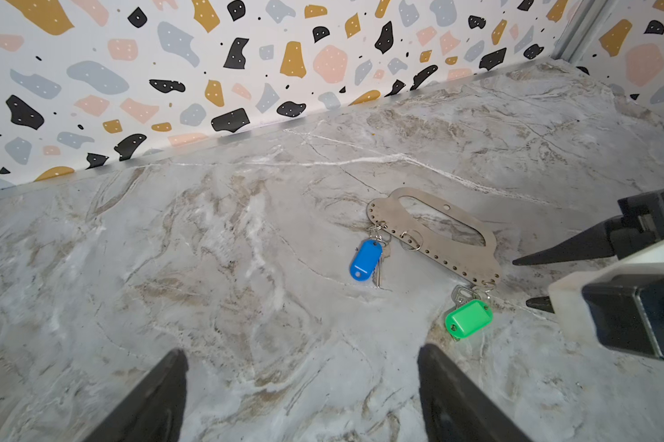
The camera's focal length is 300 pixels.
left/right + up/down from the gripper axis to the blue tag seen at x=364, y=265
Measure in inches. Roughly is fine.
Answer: right by 3in, down by 5in
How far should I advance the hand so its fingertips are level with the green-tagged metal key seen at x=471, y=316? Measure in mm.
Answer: roughly 139mm
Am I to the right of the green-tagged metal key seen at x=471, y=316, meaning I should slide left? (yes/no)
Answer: no
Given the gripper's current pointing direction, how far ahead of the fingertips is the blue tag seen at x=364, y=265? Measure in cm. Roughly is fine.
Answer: roughly 19cm
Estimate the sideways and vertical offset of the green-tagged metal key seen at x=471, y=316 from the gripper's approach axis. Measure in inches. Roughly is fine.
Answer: right by 6in, down by 5in
